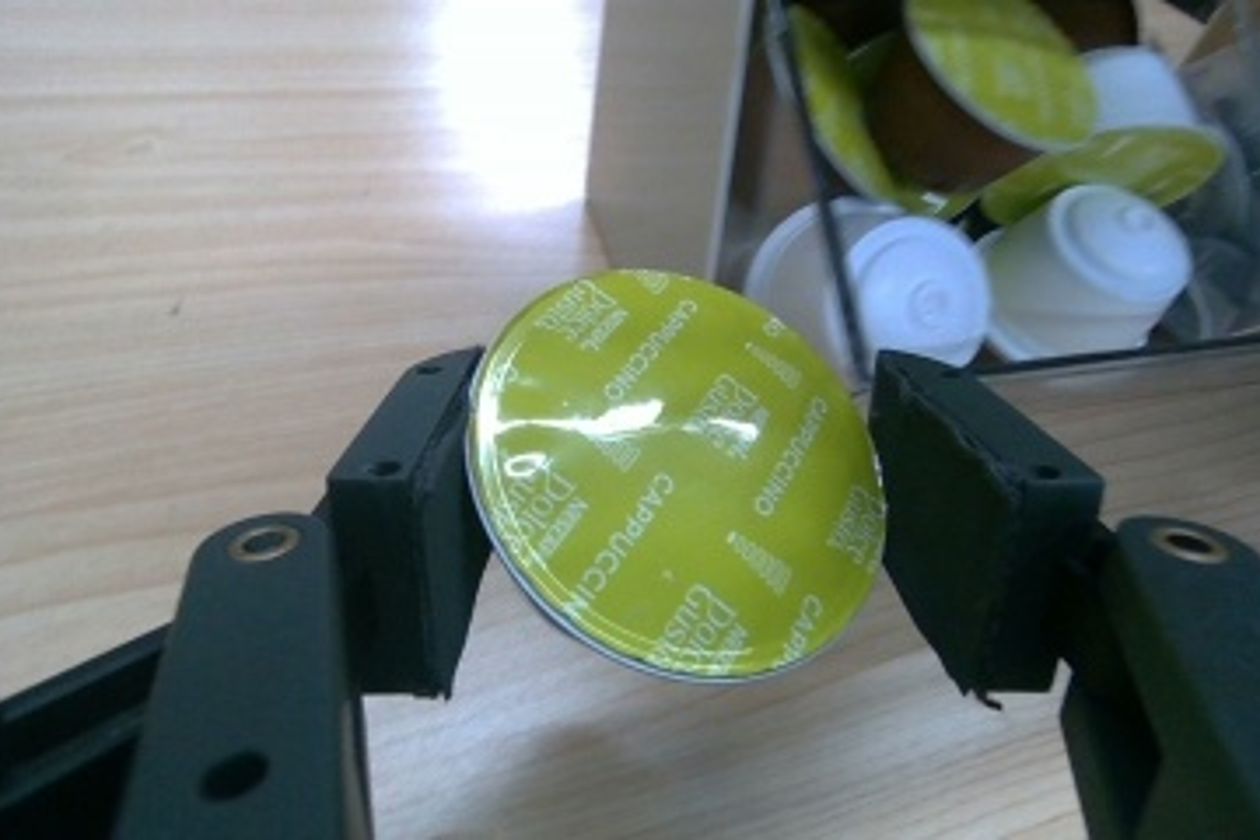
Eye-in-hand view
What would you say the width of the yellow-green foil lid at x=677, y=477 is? 0.048m
